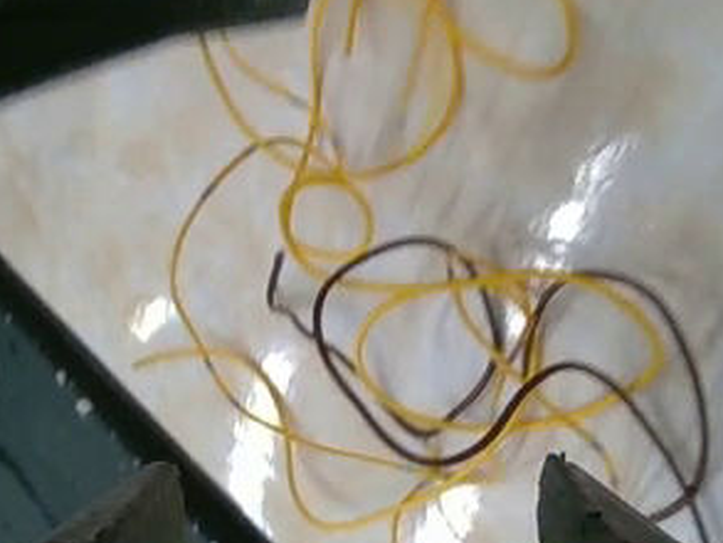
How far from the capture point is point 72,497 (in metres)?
0.375

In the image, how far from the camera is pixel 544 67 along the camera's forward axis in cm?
20.7

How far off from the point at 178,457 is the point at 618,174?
0.193 metres

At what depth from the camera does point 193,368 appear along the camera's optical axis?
312 millimetres

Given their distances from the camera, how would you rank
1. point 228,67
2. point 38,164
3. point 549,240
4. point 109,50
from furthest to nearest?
1. point 38,164
2. point 228,67
3. point 549,240
4. point 109,50

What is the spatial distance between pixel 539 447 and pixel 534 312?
31 mm

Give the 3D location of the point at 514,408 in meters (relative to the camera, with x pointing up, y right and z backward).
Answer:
(-0.032, 0.035, -0.221)

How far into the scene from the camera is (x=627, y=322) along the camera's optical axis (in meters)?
0.198

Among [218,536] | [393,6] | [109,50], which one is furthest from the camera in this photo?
[218,536]

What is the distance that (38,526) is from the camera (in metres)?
0.393

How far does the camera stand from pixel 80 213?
1.151 ft

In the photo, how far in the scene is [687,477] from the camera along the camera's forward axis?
192 mm

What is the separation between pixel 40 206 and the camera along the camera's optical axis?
0.371 meters

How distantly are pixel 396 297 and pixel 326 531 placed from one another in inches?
3.03

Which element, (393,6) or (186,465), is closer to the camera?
(393,6)

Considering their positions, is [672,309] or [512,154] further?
[512,154]

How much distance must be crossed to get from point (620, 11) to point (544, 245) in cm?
5.0

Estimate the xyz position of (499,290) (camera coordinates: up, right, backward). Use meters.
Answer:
(-0.004, 0.032, -0.221)

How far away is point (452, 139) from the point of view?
0.226 m

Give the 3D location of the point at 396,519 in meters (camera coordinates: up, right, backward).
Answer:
(-0.066, 0.009, -0.253)

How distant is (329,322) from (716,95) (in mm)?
121

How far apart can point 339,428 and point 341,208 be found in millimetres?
60

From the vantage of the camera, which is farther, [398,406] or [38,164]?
[38,164]
